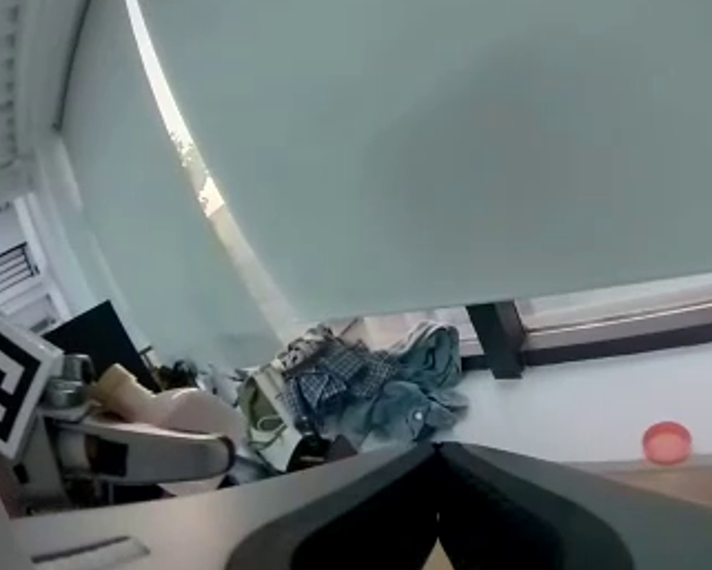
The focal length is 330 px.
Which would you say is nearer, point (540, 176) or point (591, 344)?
point (540, 176)

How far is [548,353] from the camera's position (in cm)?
73.4

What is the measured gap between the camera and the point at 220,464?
0.20 meters

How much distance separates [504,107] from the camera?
0.49 meters

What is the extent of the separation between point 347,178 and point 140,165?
119.5cm

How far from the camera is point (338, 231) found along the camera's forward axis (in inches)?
35.09

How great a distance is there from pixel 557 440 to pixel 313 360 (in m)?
0.57

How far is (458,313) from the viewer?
0.92 m

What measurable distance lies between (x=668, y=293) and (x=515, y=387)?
0.47 m

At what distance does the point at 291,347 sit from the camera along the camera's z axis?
1.14 metres

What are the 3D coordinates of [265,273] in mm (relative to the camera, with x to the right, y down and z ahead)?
(-323, -39, 1207)

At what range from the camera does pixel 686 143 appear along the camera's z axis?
32.2 centimetres

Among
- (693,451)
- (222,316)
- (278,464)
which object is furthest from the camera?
(222,316)

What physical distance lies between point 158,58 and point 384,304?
1.24 m

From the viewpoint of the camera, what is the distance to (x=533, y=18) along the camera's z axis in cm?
39.6

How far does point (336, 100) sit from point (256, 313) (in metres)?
0.89

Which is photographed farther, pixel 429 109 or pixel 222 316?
pixel 222 316

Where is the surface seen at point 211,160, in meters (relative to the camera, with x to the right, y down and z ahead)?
(-0.500, -0.412, 1.104)

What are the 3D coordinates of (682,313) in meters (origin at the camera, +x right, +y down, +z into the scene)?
(0.734, 0.073, 0.538)

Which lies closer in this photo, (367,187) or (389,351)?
(367,187)

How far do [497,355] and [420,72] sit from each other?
0.66 meters

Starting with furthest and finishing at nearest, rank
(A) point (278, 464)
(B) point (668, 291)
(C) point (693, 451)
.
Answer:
1. (A) point (278, 464)
2. (B) point (668, 291)
3. (C) point (693, 451)

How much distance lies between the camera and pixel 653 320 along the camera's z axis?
58.5cm
